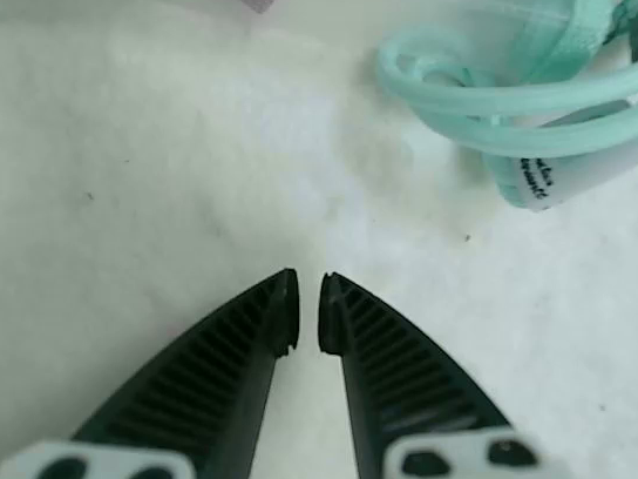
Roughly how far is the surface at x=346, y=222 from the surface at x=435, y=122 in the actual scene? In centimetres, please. 3.7 centimetres.
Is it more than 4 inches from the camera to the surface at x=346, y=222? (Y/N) Y.
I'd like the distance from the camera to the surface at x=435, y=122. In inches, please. 5.3 inches.
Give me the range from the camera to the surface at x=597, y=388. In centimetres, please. 15.3 centimetres.
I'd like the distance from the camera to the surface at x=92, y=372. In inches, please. 5.7 inches.
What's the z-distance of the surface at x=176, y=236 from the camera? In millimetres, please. 149 millimetres.
